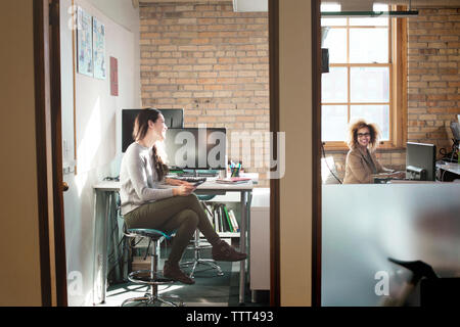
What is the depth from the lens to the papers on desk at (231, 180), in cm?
414.5
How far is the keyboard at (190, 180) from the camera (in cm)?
426.2
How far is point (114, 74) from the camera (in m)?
4.605
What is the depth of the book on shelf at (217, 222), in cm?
523.8
